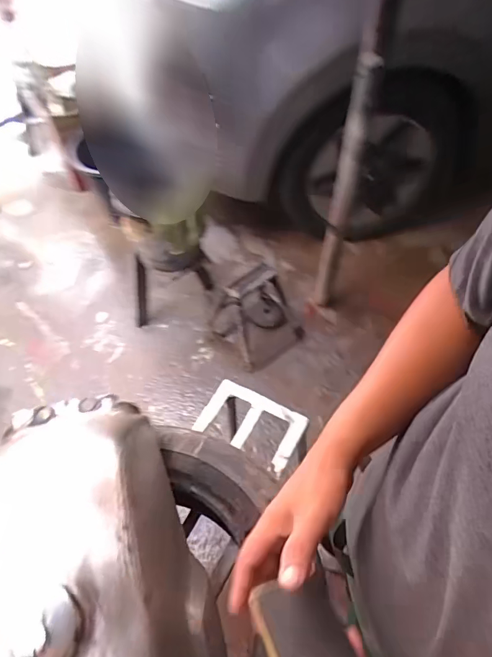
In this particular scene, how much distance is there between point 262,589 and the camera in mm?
334

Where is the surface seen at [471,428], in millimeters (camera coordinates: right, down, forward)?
(142, 63, 258)

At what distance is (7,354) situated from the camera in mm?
1640

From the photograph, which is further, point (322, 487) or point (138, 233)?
point (138, 233)

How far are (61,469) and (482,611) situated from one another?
494 mm

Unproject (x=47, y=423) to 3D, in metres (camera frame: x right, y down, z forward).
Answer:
(-0.275, 0.133, 0.597)

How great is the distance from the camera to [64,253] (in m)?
2.148

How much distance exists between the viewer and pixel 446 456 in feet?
0.935

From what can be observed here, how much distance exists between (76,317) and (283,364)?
860 mm

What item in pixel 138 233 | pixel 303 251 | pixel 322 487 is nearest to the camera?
pixel 322 487

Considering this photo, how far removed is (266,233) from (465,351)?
161.3cm

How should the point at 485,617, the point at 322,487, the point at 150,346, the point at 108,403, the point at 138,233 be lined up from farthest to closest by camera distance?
1. the point at 150,346
2. the point at 138,233
3. the point at 108,403
4. the point at 322,487
5. the point at 485,617

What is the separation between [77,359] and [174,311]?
42.1 centimetres

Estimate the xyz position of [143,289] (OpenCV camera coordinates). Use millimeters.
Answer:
(-406, -152, 1726)

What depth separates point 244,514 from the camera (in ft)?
1.986

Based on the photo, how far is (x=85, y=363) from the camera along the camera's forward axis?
5.386 ft

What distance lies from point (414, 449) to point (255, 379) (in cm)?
127.1

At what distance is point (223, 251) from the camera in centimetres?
189.1

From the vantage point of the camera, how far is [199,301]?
182.9 cm

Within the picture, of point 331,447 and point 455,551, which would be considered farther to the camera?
point 331,447

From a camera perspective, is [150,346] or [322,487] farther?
[150,346]

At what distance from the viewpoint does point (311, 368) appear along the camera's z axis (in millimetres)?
1653

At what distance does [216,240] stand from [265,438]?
0.881m
